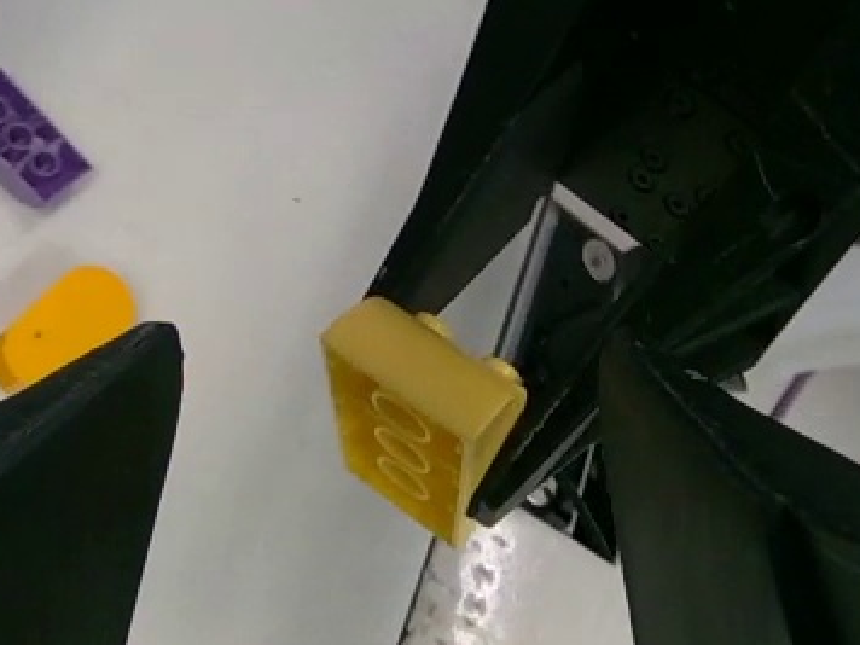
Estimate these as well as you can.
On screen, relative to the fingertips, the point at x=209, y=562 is lower.
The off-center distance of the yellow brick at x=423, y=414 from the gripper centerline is 0.6 centimeters to the right.
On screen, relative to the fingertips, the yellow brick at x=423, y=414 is lower.
